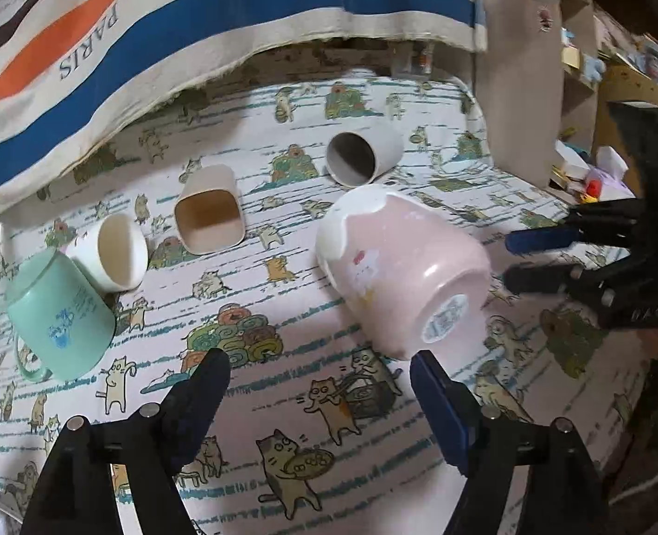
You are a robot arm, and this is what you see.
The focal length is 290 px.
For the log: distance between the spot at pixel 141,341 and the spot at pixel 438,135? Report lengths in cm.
56.0cm
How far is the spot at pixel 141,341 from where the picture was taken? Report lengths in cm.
18.9cm
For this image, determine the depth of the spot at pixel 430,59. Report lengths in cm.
38.7cm
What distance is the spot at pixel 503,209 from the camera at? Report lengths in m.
0.331m
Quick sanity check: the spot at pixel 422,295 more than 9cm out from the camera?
yes
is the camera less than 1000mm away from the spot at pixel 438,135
yes
